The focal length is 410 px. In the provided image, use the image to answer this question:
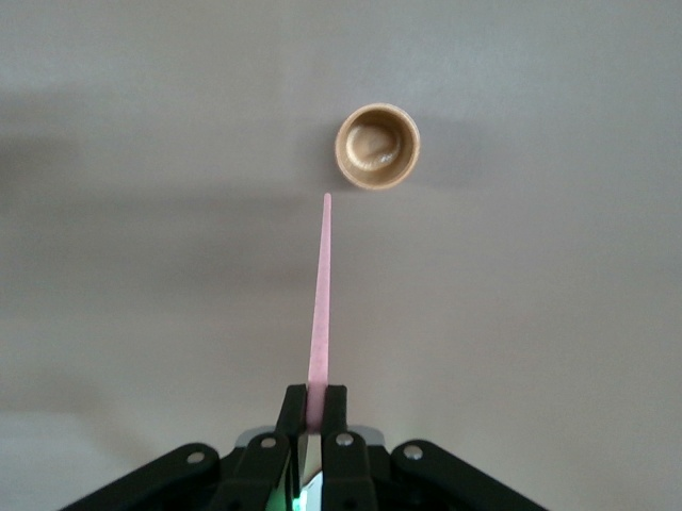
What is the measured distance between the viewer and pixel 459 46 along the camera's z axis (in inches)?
18.76

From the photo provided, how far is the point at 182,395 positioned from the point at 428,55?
594 millimetres

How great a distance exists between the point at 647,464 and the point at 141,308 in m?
0.81

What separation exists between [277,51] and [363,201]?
0.21 meters

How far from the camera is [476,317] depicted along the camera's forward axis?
0.58 m

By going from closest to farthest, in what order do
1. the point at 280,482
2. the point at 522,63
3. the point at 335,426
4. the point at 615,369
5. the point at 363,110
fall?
1. the point at 280,482
2. the point at 335,426
3. the point at 363,110
4. the point at 522,63
5. the point at 615,369

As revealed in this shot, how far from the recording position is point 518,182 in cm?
52.0

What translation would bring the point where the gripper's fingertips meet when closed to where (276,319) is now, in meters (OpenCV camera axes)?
(-0.085, 0.030, 0.429)

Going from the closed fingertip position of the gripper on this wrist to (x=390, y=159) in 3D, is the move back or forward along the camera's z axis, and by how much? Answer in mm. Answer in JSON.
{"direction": "forward", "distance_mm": 347}

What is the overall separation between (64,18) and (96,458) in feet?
2.16

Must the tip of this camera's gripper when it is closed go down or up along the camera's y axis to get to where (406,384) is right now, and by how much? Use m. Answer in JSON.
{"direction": "down", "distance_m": 0.131}

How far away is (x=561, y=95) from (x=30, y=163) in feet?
2.23

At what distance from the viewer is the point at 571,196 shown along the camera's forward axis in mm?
521

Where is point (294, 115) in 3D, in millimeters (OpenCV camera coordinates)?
(-60, -175, 508)

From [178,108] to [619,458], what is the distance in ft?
2.69

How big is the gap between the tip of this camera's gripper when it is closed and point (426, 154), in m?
0.41

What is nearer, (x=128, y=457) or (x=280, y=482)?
(x=280, y=482)

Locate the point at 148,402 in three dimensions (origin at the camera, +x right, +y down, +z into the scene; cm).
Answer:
(-30.7, 23.0, 64.6)

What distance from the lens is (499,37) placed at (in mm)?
472

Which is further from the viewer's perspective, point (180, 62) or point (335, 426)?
point (180, 62)

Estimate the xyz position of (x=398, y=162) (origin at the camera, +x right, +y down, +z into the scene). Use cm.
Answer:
(6.3, -11.0, 47.6)

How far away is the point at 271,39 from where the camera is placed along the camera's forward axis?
48.4 centimetres

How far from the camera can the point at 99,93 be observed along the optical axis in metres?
0.51

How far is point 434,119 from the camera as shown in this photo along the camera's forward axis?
0.50 m

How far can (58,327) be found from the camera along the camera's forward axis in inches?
24.12

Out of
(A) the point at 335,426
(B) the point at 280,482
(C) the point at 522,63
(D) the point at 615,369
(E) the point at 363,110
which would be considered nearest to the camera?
(B) the point at 280,482

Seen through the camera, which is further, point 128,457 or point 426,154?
point 128,457
